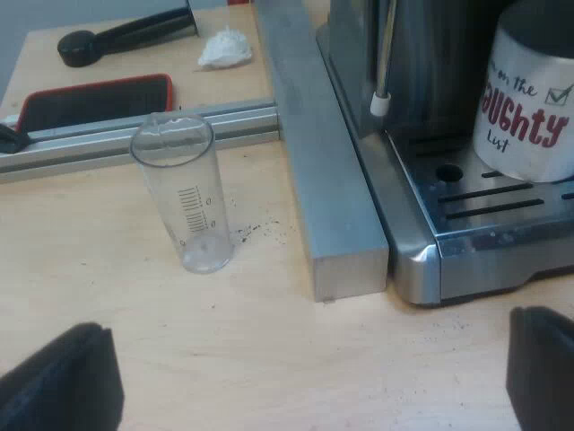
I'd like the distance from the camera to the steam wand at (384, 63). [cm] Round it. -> 37 cm
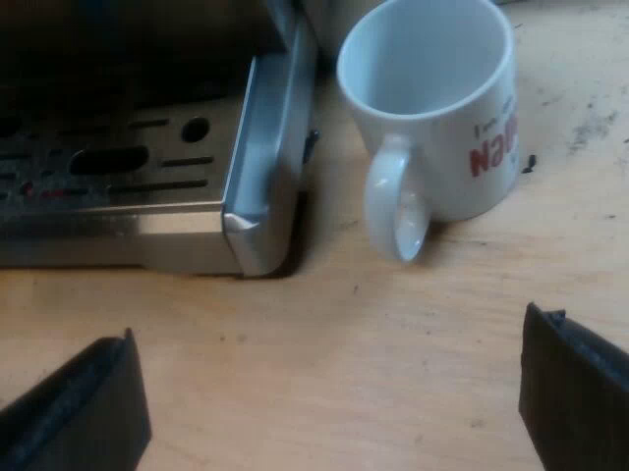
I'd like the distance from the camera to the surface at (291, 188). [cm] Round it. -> 35 cm
